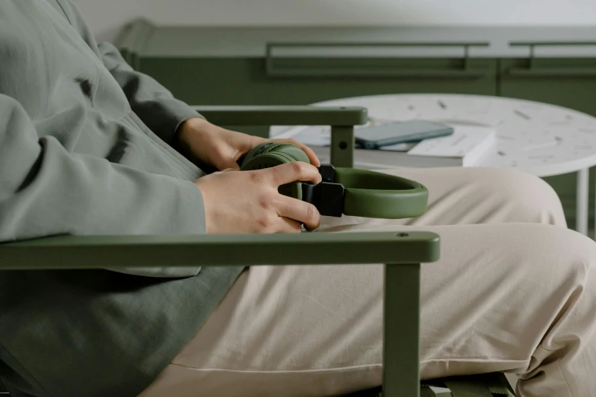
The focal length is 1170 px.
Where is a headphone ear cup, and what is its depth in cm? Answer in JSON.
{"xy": [276, 159], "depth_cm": 120.4}
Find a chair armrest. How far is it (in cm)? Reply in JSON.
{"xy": [284, 115], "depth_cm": 143.1}
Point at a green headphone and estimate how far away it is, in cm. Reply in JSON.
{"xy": [344, 186], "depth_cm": 121.8}
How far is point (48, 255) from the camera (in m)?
1.003
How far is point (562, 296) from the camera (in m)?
1.088
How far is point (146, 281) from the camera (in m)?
1.105
